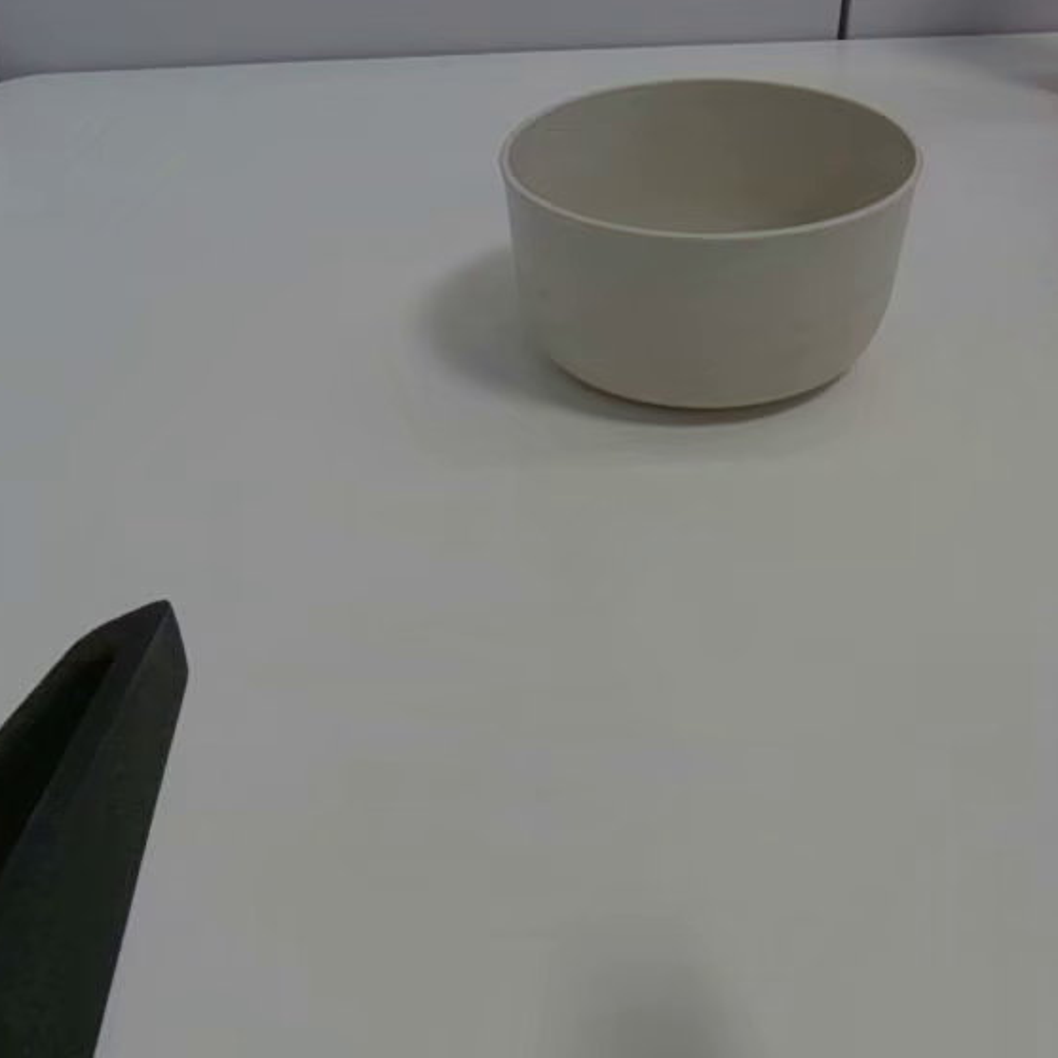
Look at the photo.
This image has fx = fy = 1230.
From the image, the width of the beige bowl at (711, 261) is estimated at 10.0cm.
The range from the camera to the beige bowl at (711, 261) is 28.5cm.
